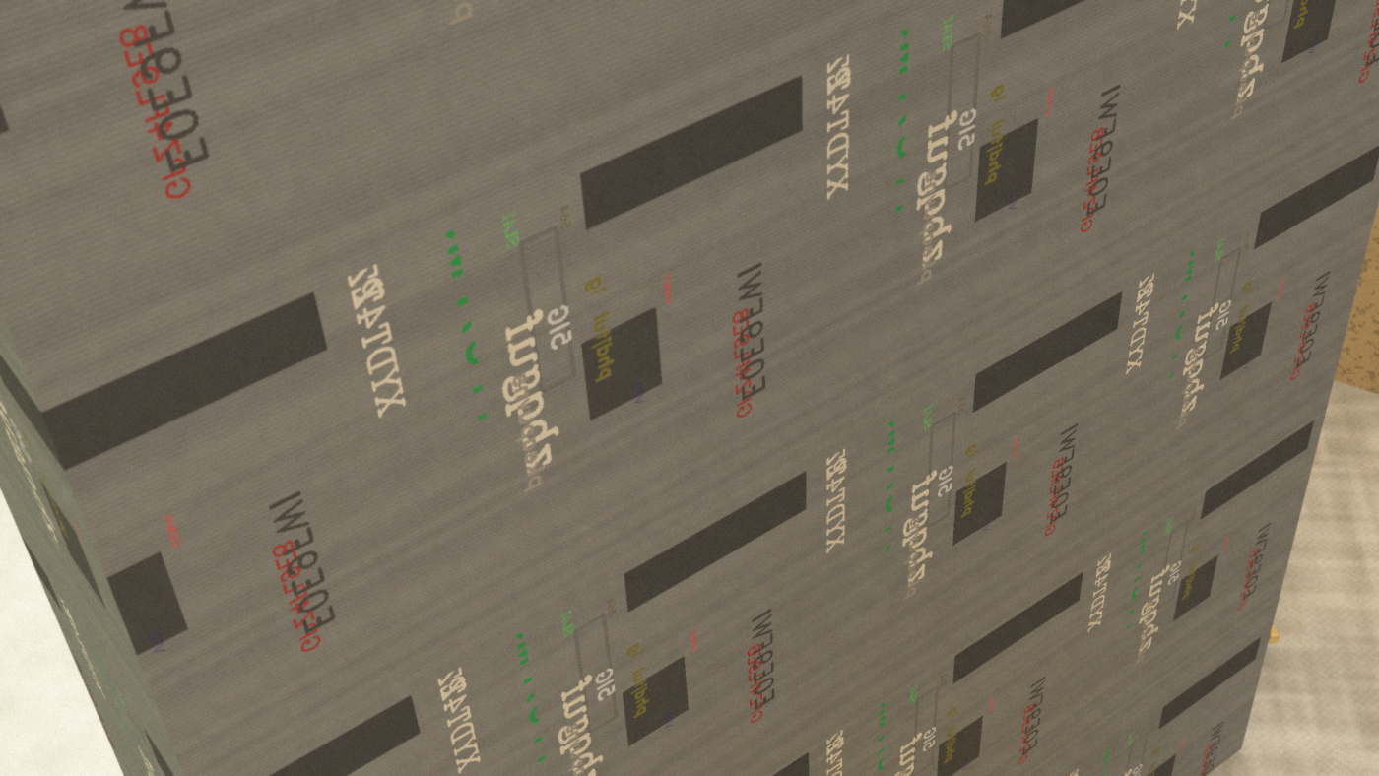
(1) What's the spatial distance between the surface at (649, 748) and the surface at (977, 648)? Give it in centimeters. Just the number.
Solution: 6.9
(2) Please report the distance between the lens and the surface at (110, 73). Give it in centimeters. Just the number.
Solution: 14.2
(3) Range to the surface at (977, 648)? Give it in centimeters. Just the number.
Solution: 28.5
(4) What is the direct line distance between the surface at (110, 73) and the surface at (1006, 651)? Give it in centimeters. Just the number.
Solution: 19.3
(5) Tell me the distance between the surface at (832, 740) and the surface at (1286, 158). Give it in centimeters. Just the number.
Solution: 11.3
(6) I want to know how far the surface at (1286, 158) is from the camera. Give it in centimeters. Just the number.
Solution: 26.4
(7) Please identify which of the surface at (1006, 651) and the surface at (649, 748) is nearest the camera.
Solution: surface at (649, 748)
